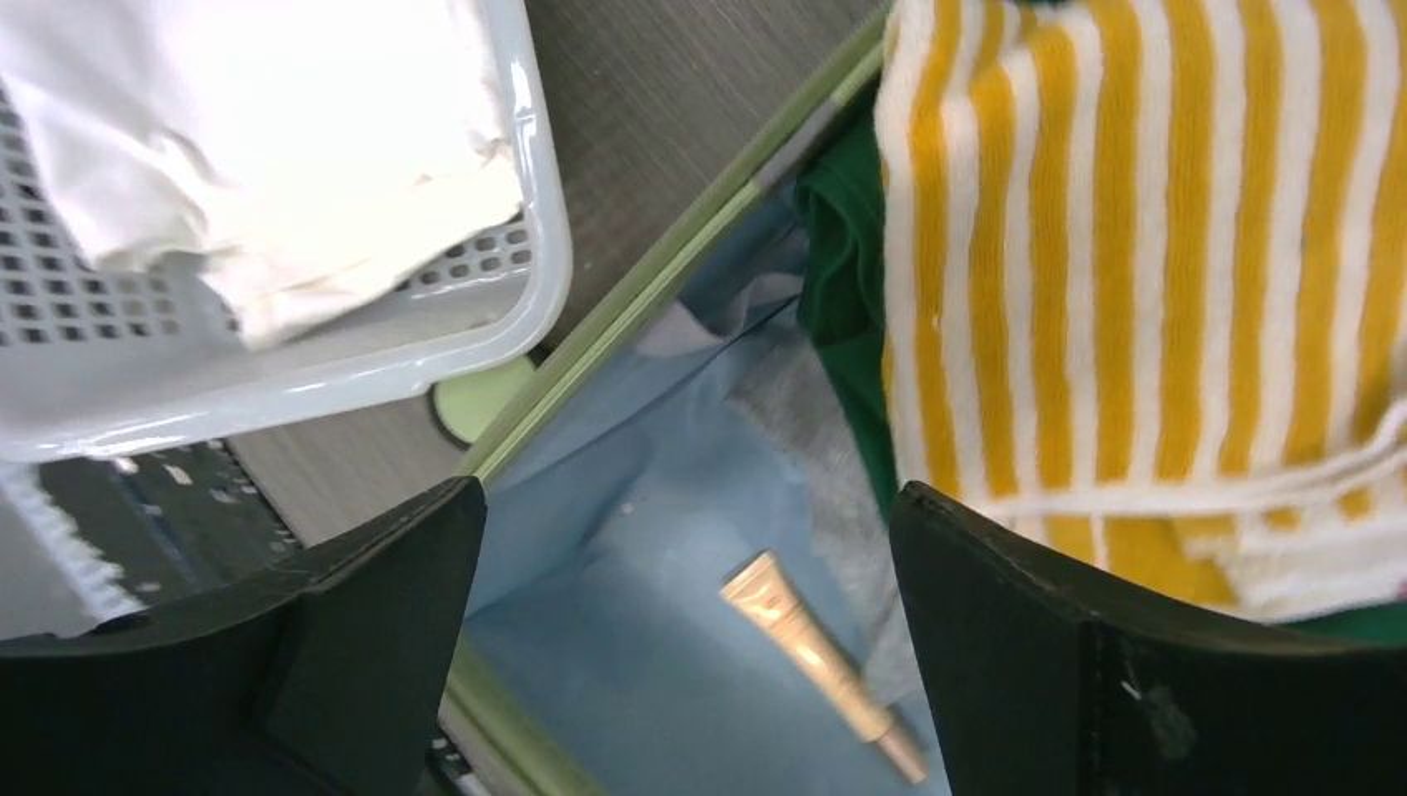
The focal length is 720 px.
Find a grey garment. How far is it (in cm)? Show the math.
Pixel: (783, 397)
Endpoints: (764, 358), (921, 687)
Apparent size = √((921 - 764)² + (687 - 358)²) = 365 px
Physical size ≈ 15.0 cm
Depth = focal length · physical size / apparent size = 720 · 15.0 / 365 = 29.6 cm
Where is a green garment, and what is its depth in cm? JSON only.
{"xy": [837, 186], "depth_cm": 21.3}
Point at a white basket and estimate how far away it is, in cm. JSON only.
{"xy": [133, 377], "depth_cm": 32.7}
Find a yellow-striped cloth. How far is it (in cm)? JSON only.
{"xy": [1145, 148], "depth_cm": 17.6}
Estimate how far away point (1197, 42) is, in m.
0.170
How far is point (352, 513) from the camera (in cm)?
37.5
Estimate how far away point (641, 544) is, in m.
0.350
